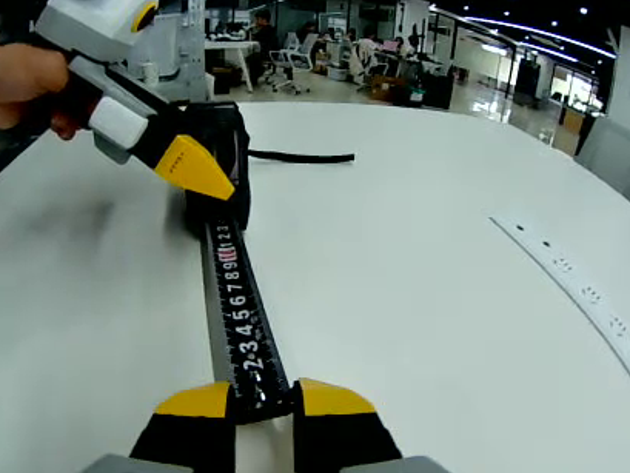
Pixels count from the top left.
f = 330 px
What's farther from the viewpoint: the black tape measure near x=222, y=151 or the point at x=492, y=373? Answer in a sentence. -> Of the black tape measure near x=222, y=151 and the point at x=492, y=373, the one farther from the camera is the black tape measure near x=222, y=151.
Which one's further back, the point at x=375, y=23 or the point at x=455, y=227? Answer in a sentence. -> When the point at x=375, y=23 and the point at x=455, y=227 are compared by camera distance, the farther is the point at x=375, y=23.
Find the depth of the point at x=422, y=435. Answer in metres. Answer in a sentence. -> The range from the camera to the point at x=422, y=435 is 0.12 meters.
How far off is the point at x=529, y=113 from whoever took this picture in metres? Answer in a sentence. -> Relative to the camera, the point at x=529, y=113 sits at a depth of 4.63 meters.
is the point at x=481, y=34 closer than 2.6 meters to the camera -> No
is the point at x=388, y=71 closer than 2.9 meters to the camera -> No
